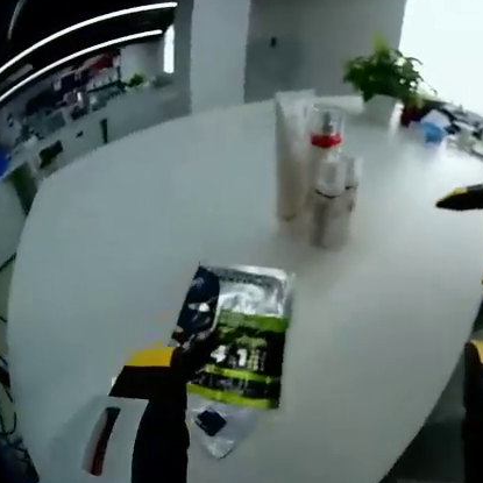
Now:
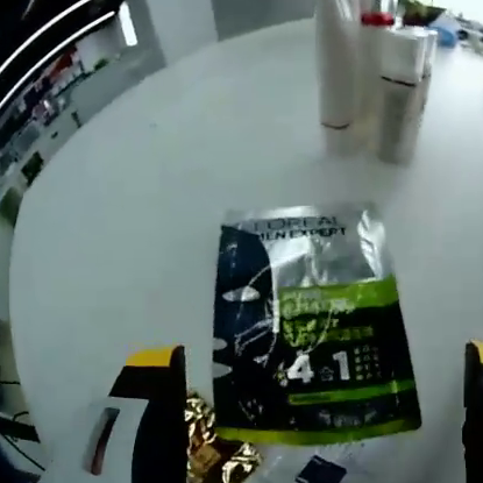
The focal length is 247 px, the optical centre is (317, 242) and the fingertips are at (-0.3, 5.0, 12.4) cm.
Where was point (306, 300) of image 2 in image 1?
[233, 318]
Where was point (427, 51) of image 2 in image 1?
[349, 170]
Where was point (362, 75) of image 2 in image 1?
[306, 182]
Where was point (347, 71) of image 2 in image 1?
[293, 181]
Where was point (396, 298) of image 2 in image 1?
[284, 329]
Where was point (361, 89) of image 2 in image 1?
[305, 192]
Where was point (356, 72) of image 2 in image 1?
[301, 181]
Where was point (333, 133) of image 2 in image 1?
[283, 220]
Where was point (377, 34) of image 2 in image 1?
[320, 154]
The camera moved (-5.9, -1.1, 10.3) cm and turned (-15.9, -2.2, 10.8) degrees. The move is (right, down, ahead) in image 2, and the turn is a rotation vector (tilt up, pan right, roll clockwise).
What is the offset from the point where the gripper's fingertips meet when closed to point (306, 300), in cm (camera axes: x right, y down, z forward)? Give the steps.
Same point in image 1: (233, 318)
Lens distortion: too large to triangulate
Estimated depth: about 14.7 cm
Right of the camera: about -0.7 cm
Down from the camera: about 3.6 cm
From the fingertips = (right, down, depth) - fingertips = (-0.7, 3.6, 14.7) - (-0.3, 5.0, 12.4) = (-0.4, -1.4, 2.3) cm
Would closing now pinch that exact spot? no
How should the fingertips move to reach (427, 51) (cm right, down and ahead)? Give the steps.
Same point in image 1: (349, 170)
Lens distortion: too large to triangulate
Estimated depth: about 13.2 cm
Right of the camera: about 8.4 cm
Down from the camera: about -14.5 cm
From the fingertips = (right, down, depth) - fingertips = (8.4, -14.5, 13.2) - (-0.3, 5.0, 12.4) = (8.7, -19.5, 0.8) cm
Would closing now pinch that exact spot? no
